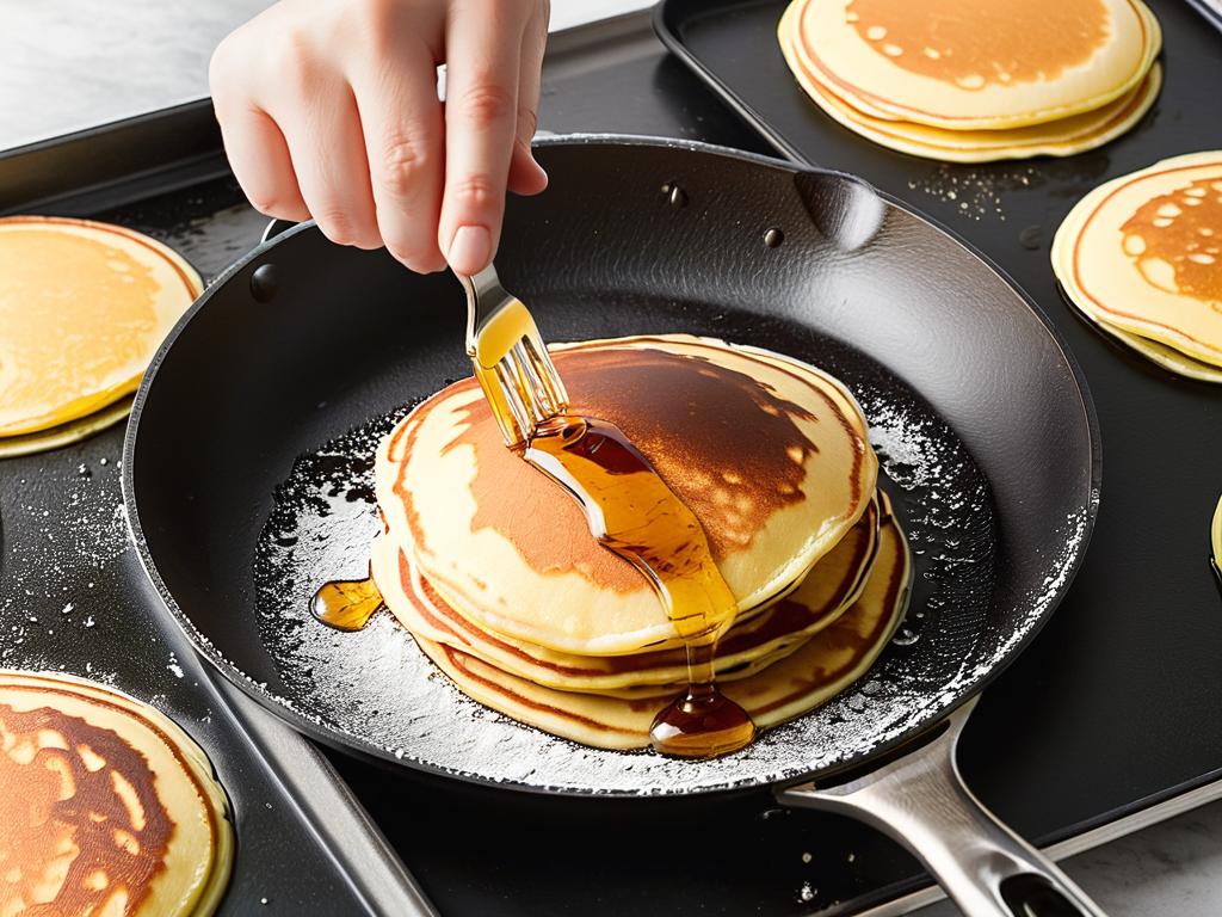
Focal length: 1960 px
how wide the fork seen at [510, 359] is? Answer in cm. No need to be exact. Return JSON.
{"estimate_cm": 2}
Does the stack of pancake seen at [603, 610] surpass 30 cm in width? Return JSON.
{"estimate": false}
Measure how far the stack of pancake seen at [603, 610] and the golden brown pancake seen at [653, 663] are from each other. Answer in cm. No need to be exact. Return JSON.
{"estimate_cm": 2}
